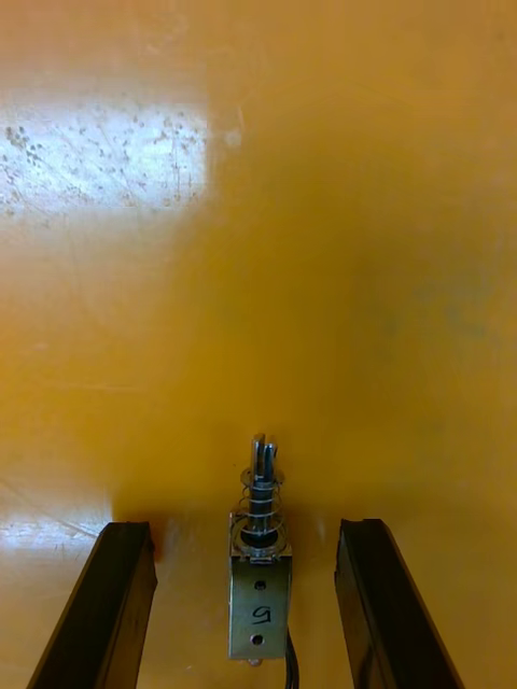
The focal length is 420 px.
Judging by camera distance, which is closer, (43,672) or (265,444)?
(43,672)

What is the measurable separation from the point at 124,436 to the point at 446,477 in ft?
0.262

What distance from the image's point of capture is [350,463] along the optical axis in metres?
0.103

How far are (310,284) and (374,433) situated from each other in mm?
40

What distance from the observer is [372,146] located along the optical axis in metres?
0.087

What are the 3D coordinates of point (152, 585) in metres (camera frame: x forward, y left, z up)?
(0.103, 0.024, -0.062)

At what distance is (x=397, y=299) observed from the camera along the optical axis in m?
0.094

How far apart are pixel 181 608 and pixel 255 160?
4.44 inches

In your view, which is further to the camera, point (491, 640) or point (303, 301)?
point (491, 640)

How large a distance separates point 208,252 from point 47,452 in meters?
0.060

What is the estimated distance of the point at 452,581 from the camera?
0.113m

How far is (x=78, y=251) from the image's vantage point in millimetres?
89

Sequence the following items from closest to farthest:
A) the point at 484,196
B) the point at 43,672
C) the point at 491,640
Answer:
the point at 43,672 < the point at 484,196 < the point at 491,640

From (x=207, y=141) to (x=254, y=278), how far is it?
29mm

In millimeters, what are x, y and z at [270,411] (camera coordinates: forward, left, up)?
(99, -5, -18)

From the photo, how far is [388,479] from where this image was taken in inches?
4.13

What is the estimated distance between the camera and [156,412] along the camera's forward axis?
98mm

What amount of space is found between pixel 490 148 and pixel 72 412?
108mm

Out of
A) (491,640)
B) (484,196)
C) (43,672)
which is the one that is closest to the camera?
(43,672)

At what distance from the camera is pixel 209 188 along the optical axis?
8.7cm

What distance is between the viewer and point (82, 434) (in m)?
0.098

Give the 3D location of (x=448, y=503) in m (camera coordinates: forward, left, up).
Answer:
(0.107, -0.051, -0.043)

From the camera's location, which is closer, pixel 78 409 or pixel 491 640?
pixel 78 409
